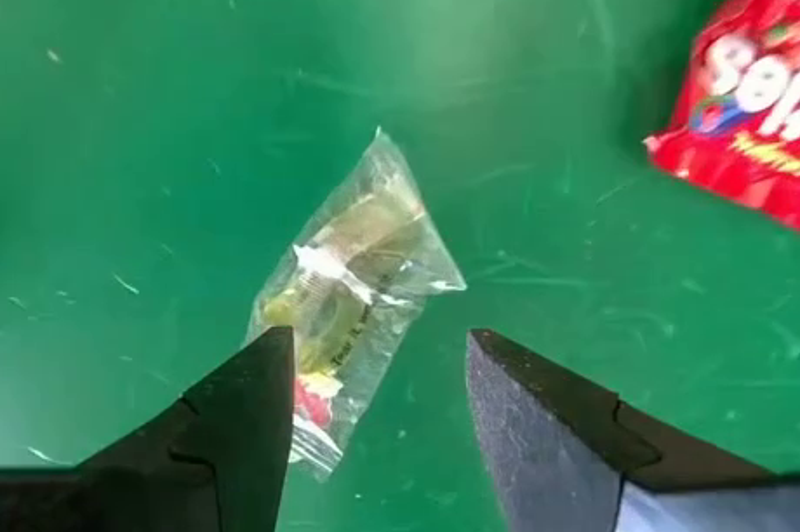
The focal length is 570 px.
If I want the fingers aimed exactly at the red candy at (773, 136), how do I shift them without going forward?
0.084 m right; 0.038 m up

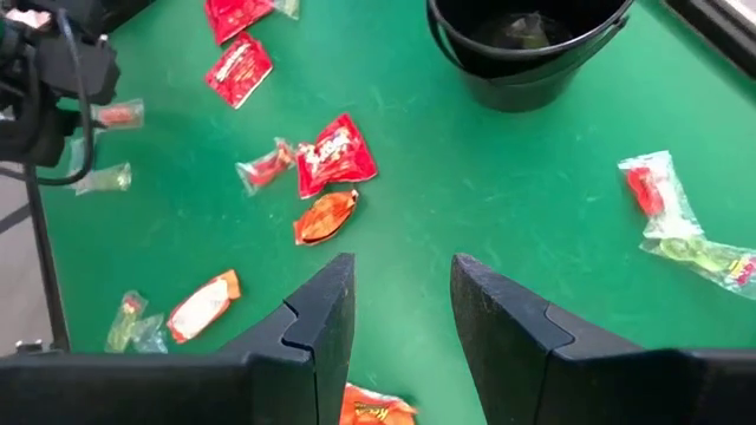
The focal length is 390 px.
If I want the fingers aimed exactly at the shiny red packet at (242, 69), how do I shift them without going forward?
0.173 m left; 0.053 m up

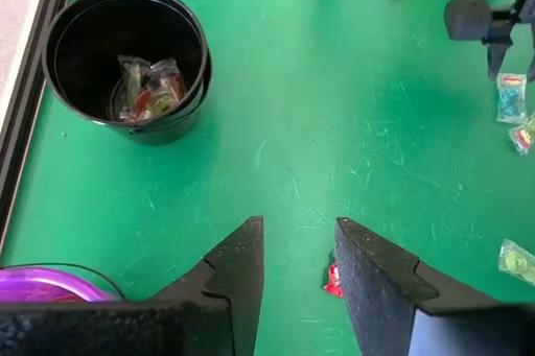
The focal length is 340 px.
If I want the fingers aimed exactly at the purple bowl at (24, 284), how do I shift them without going forward?
0.190 m left; 0.105 m down

